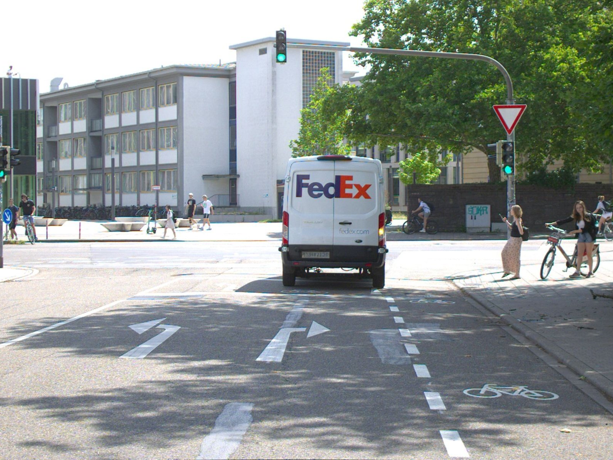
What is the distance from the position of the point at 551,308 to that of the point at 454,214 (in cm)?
4371

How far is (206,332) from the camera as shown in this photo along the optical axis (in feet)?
52.8

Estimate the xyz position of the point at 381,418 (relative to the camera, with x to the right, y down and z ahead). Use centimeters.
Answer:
(55, 138, 970)

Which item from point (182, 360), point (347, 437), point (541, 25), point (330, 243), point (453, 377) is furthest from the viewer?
point (541, 25)

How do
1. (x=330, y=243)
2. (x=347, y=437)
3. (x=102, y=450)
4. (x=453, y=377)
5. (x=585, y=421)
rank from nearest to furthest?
(x=102, y=450)
(x=347, y=437)
(x=585, y=421)
(x=453, y=377)
(x=330, y=243)

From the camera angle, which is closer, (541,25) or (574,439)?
(574,439)

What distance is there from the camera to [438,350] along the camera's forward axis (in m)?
14.7

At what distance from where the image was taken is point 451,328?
57.6ft

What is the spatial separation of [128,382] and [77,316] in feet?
23.6

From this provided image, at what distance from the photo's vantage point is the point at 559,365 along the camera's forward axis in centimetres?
1351

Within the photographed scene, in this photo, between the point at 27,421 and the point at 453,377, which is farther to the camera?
the point at 453,377

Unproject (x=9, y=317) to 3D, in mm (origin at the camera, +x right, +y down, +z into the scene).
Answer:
(-4209, 1235, 18561)

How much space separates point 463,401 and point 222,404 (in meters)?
1.97

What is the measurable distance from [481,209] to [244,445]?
183 ft

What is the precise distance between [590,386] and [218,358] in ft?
12.3

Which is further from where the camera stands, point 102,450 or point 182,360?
point 182,360

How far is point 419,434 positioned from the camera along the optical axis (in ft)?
29.5

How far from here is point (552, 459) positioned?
27.1ft

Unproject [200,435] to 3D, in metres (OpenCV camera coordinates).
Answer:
(-0.72, 1.39, 8.96)

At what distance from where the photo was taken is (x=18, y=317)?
18558 mm

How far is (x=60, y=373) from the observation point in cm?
1199

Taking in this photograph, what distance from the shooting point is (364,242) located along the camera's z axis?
24.6m

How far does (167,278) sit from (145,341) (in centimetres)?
1366
